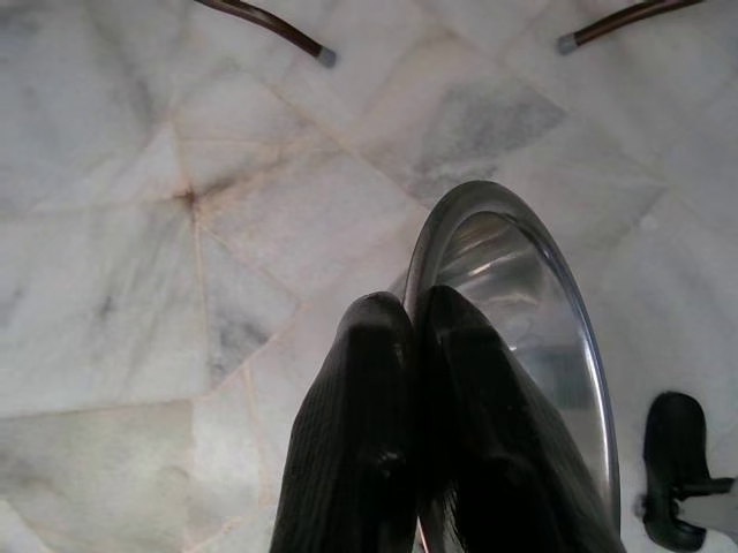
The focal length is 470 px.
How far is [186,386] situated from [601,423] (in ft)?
2.16

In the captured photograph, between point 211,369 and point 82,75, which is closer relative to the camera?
point 211,369

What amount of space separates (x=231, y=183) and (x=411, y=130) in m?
0.30

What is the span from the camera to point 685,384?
63.2cm

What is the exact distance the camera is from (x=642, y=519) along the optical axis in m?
0.61

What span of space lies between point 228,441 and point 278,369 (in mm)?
129

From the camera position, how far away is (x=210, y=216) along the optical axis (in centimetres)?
74.4

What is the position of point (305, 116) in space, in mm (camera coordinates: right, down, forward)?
(-106, -260, 750)

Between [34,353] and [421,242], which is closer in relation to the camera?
[421,242]

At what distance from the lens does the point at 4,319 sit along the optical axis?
30.19 inches

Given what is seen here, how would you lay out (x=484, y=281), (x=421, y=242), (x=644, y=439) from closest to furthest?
(x=421, y=242) → (x=484, y=281) → (x=644, y=439)

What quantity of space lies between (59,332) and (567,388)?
32.09 inches

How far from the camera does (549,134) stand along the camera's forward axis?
70.5 centimetres

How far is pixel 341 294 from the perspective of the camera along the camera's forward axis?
2.294 feet

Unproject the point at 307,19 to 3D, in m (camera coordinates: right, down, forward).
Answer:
(-0.107, -0.441, 0.785)

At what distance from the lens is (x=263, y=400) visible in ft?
2.27

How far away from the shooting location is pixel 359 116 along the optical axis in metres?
0.74

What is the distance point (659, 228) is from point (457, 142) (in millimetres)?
319

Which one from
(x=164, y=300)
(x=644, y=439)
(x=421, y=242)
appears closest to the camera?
(x=421, y=242)

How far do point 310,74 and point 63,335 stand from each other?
58.5cm

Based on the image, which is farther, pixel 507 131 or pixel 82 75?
pixel 82 75

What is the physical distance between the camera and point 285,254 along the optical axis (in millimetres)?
718

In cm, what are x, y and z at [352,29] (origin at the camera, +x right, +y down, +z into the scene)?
(-3.0, -41.5, 77.0)
